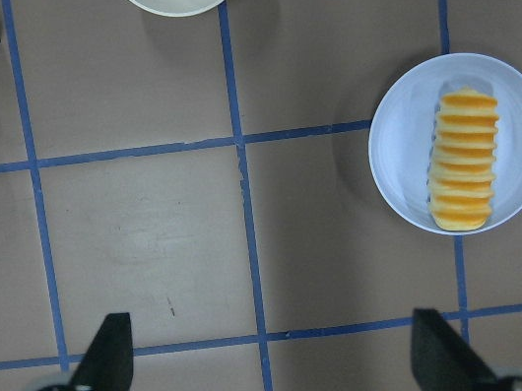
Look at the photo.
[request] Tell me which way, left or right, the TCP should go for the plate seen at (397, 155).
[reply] right
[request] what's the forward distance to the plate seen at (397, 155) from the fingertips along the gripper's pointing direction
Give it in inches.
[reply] 14.5 in
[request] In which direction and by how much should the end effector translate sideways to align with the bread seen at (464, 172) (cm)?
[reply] right 22.9 cm
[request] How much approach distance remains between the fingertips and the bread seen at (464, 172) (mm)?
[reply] 325 mm
